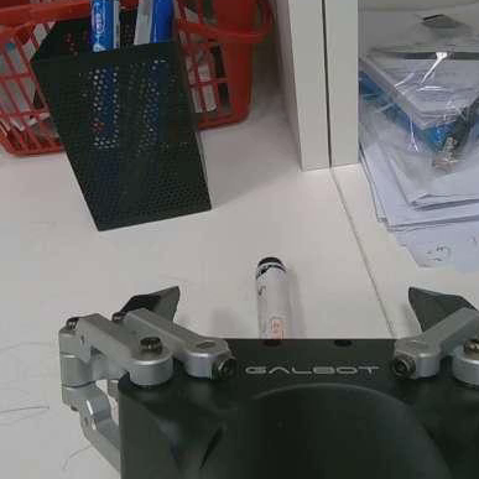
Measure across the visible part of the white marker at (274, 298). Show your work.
Actual size ≈ 1.5 cm
Opposite edges: (256, 299), (289, 298)
Size in pixels = √((289 − 256)² + (299 − 298)²) = 33 px
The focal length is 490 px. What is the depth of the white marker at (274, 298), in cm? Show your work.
Distance from the camera = focal length × actual size / size in pixels = 490 × 1.5 / 33 = 22.3 cm
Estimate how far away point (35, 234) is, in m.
0.301
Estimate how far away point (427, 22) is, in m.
0.432
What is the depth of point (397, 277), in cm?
24.2
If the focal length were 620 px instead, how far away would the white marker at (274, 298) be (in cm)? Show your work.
Distance from the camera = focal length × actual size / size in pixels = 620 × 1.5 / 33 = 28.2 cm
